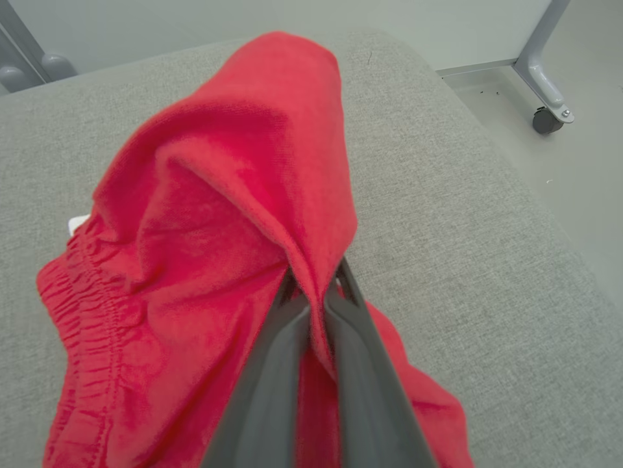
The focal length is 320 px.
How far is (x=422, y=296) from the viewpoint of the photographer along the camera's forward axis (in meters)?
0.188

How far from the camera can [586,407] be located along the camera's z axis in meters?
0.164

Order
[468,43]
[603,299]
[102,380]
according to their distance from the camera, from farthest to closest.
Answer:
[468,43] > [603,299] > [102,380]

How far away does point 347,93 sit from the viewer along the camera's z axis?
26.7 cm

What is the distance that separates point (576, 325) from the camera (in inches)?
7.15

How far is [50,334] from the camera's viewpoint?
0.163m

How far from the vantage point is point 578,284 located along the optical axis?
19.1cm

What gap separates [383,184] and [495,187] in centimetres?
7.8

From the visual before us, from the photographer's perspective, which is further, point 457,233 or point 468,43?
point 468,43

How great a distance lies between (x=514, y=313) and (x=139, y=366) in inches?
7.77

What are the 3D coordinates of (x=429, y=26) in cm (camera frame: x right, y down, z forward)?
(24.3, -42.5, 64.9)

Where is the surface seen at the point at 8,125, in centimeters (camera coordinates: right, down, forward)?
(-23.6, -8.4, 23.4)

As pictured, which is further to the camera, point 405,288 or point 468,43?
point 468,43

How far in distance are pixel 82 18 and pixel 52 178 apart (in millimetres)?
400

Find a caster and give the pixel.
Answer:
(544,117)

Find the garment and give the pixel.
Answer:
(214,260)

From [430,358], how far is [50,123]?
1.024 feet

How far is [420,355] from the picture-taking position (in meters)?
0.174

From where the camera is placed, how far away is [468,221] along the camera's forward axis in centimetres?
21.0
